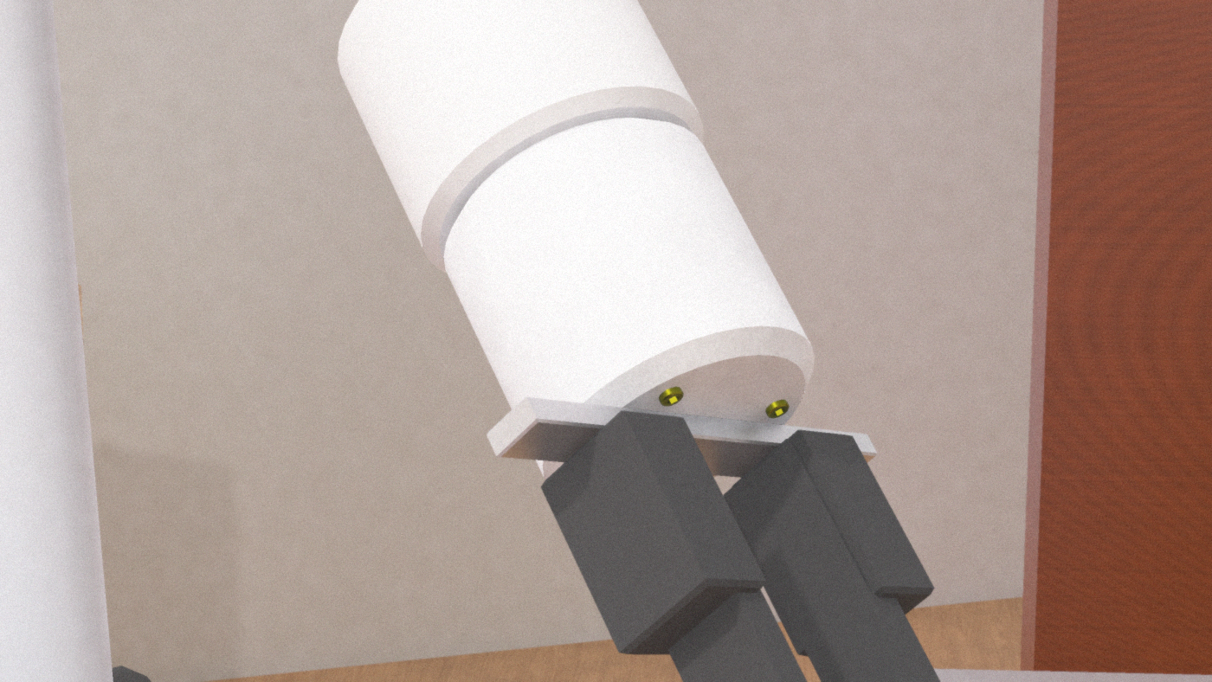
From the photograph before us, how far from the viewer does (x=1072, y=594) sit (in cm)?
276.1

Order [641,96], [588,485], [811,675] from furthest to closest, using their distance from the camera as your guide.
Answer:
1. [811,675]
2. [641,96]
3. [588,485]

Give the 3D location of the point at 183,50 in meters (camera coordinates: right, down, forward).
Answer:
(-0.490, -0.337, 3.246)

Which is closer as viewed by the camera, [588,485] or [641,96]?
[588,485]

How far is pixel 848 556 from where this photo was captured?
56.5 cm

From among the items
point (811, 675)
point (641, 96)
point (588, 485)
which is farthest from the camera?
point (811, 675)

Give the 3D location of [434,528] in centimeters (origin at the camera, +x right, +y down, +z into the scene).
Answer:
(-21.3, 23.2, 346.4)

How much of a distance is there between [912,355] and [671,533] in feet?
10.267

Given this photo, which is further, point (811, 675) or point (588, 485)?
point (811, 675)

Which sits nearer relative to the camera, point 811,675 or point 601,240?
point 601,240

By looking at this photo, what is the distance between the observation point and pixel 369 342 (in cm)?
338.9

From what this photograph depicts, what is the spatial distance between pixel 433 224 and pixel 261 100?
2735mm

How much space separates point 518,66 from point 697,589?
0.123 m

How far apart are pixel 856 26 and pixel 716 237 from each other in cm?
298.6

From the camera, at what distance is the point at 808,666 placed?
346.7 cm

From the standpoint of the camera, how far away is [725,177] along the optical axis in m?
3.498

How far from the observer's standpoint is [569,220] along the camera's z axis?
564 millimetres

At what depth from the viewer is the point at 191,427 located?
3338mm

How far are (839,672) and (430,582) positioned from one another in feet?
9.625

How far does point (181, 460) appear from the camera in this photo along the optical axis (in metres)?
3.342

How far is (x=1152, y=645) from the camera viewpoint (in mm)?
2767

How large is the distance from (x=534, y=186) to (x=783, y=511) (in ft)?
0.277

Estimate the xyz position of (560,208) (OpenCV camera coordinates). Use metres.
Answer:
(-0.009, -0.027, 0.565)
